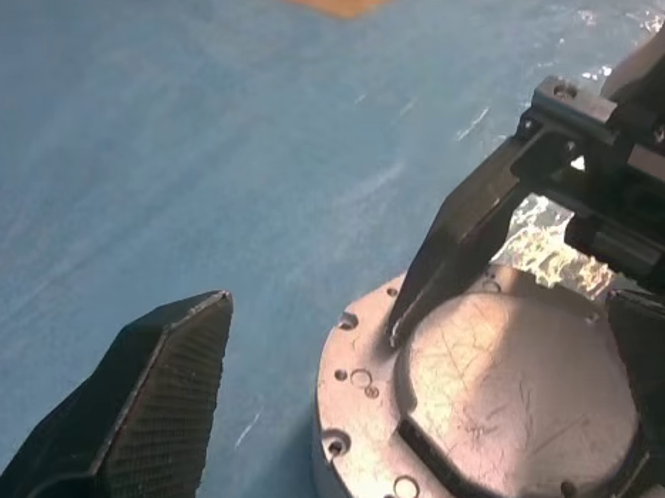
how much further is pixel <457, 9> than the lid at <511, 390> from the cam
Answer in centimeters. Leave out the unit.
29.0

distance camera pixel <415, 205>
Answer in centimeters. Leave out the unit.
24.1

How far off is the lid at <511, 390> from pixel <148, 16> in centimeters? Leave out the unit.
32.8

